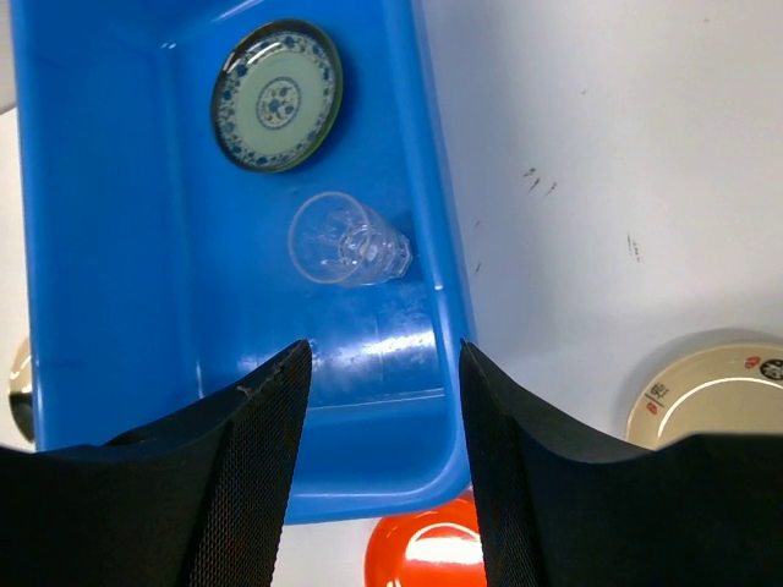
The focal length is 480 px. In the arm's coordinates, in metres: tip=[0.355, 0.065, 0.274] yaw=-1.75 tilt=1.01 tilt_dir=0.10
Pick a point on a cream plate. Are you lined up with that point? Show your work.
Cream plate: pixel (724, 388)
Spot straight below the gripper: (529, 338)
Offset right in the picture ≈ 0.131 m
Offset up in the picture ≈ -0.032 m
Picture right, in the arm's axes = (cos(yaw), sin(yaw)) = (cos(-1.75), sin(-1.75)) = (-0.178, -0.984)
Picture up, in the arm's axes = (-sin(yaw), cos(yaw)) = (0.984, -0.178)
Move = offset right * picture right + offset up * picture up = 0.131 * (-0.178, -0.984) + (-0.032) * (0.984, -0.178) = (-0.055, -0.123) m
Goal = tip + move = (0.355, 0.065) + (-0.055, -0.123) = (0.300, -0.058) m
Length of the move = sqrt((-0.055)^2 + (-0.123)^2) = 0.135 m
Lined up (within 0.02 m)? 0.135 >= 0.02, so no
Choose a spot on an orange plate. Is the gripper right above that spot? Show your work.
Orange plate: pixel (431, 547)
Spot straight below the gripper: (529, 338)
Offset right in the picture ≈ -0.086 m
Offset up in the picture ≈ -0.177 m
Picture right, in the arm's axes = (cos(yaw), sin(yaw)) = (cos(-1.75), sin(-1.75)) = (-0.178, -0.984)
Picture up, in the arm's axes = (-sin(yaw), cos(yaw)) = (0.984, -0.178)
Move = offset right * picture right + offset up * picture up = -0.086 * (-0.178, -0.984) + (-0.177) * (0.984, -0.178) = (-0.159, 0.116) m
Goal = tip + move = (0.355, 0.065) + (-0.159, 0.116) = (0.196, 0.181) m
Length of the move = sqrt((-0.159)^2 + 0.116^2) = 0.197 m
Lined up (within 0.02 m)? 0.197 >= 0.02, so no
